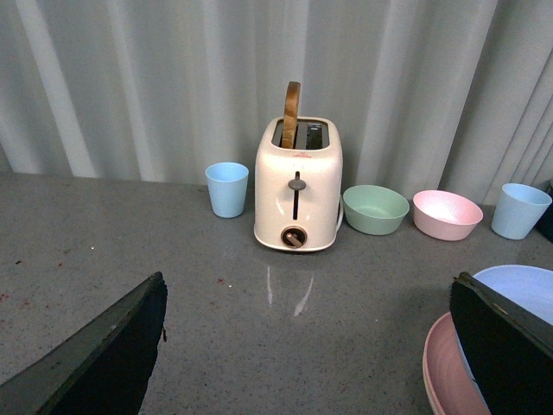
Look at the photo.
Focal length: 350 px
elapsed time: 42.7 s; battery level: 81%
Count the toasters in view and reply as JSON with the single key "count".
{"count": 1}
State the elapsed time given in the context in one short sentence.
The elapsed time is 42.7 s.
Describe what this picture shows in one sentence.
A cream toaster with something brown sticking out of its top stands on a grey surface in front of a pale curtain, with blue cups, a green bowl, a pink bowl and some plates around it.
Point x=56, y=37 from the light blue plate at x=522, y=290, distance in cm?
about 84 centimetres
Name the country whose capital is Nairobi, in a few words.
Kenya, in East Africa
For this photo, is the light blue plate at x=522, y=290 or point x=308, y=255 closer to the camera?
the light blue plate at x=522, y=290
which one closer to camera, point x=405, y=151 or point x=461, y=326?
point x=461, y=326
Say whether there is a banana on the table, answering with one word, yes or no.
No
